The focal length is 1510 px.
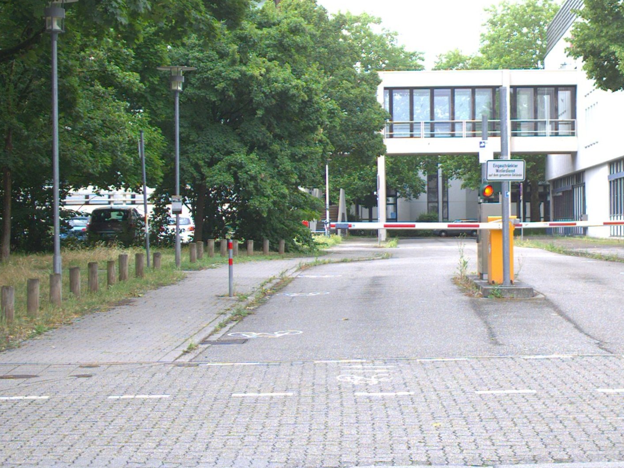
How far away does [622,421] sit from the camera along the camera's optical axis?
1106 cm

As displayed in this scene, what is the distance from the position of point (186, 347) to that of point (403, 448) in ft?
21.8

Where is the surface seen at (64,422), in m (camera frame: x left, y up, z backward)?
(1.85, -1.40, -11.36)

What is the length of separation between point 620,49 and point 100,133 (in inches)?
494

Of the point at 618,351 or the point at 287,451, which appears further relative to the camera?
the point at 618,351

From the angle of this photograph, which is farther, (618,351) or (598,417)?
(618,351)

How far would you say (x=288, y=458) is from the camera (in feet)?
32.2

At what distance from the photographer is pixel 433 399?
12185 millimetres

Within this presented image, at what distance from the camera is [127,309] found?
21.4 m

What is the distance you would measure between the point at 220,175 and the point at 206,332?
24.5 meters

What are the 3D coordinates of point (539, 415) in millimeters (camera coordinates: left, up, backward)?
(-1711, -1355, -11304)

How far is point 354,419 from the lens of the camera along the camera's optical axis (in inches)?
444

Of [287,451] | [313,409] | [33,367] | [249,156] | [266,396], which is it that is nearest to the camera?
[287,451]

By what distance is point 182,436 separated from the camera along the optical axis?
35.0ft

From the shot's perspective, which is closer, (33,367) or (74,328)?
(33,367)

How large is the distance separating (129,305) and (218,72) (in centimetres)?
2053

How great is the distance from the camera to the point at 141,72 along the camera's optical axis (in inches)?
1597

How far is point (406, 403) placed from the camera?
1202cm

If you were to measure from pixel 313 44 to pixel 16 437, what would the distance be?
3445 cm

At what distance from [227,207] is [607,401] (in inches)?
1382

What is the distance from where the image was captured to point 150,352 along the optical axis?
52.3ft

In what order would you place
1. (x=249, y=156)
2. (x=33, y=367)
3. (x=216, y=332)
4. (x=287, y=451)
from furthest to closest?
(x=249, y=156), (x=216, y=332), (x=33, y=367), (x=287, y=451)

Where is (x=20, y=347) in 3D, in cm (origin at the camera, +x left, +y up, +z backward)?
(314, -122, -1636)
